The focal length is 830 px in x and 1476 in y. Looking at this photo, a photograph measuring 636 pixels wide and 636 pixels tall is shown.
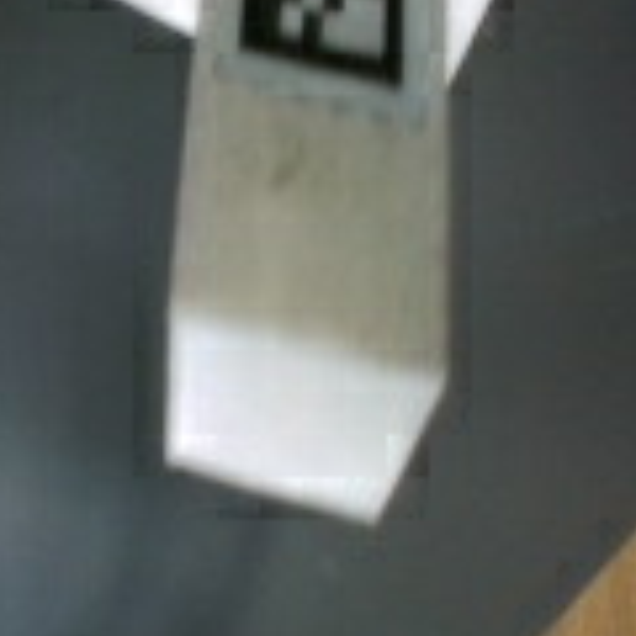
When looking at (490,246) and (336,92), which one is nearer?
(336,92)

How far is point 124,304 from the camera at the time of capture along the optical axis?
24.7 cm

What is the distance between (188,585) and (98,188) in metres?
0.129

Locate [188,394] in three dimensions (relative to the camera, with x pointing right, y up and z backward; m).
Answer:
(-0.015, -0.005, -0.097)

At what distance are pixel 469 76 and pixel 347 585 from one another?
0.150m

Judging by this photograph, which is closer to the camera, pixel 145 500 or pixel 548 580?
pixel 145 500

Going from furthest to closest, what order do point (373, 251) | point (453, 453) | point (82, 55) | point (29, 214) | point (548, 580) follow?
point (548, 580)
point (453, 453)
point (29, 214)
point (82, 55)
point (373, 251)

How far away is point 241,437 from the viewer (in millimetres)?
103

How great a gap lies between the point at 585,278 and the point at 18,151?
0.161 metres

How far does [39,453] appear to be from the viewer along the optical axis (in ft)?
0.919

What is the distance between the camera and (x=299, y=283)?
92 millimetres

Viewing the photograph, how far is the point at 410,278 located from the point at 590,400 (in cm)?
20.1

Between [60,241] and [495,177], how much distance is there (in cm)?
12.1

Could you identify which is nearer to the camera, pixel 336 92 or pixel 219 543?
pixel 336 92

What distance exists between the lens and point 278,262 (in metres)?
0.092

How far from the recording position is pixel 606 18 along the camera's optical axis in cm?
20.8

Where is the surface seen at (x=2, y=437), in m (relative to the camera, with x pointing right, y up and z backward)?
(-0.107, -0.023, -0.275)

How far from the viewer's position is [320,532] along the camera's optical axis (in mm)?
310

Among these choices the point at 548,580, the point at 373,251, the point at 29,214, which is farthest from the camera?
the point at 548,580

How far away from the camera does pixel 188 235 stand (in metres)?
0.091

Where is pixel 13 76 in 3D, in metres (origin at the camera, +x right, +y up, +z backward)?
(-0.077, 0.034, -0.205)

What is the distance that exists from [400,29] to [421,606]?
0.253 meters

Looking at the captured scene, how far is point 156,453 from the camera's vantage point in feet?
0.929
